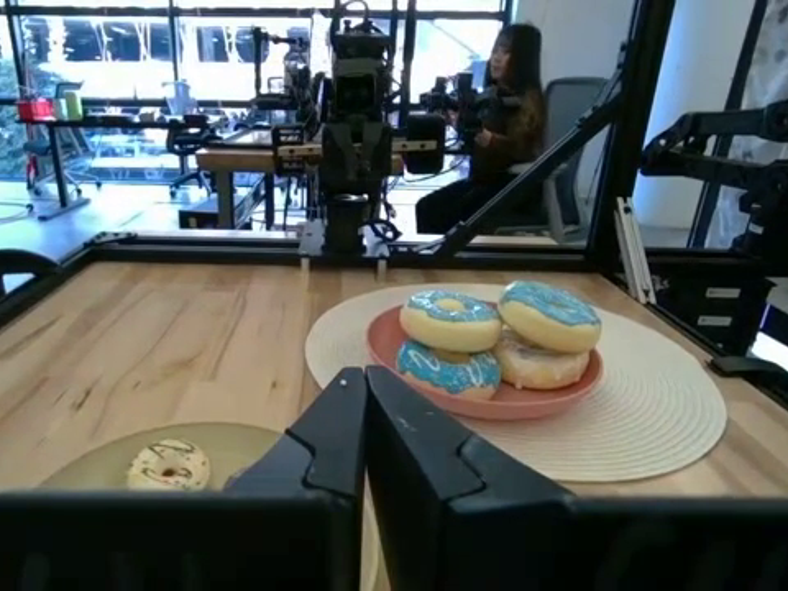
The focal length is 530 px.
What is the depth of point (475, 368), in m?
0.412
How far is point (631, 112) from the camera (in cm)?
68.2
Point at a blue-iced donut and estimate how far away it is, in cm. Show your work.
Pixel: (452, 322)
Edge pixels: (400, 311), (500, 331)
Apparent size = sqrt((500 - 400)^2 + (331 - 311)^2) = 102 px
True size ≈ 8.1 cm
Distance from the camera = focal length * true size / apparent size = 530 * 8.1 / 102 = 42.1 cm
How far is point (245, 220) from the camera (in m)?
2.679
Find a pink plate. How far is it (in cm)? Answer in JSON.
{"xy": [517, 404], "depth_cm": 38.4}
